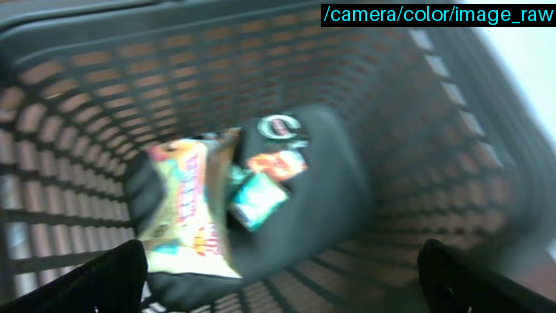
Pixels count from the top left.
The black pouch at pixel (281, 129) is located 362 mm from the end effector's fingertips.
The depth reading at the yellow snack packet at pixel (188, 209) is 400 mm.
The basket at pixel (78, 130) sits 297 mm from the gripper's fingertips.
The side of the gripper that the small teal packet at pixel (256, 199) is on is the left.
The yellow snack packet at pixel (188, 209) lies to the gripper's left.
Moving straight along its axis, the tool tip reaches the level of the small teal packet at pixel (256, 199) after 285 mm.
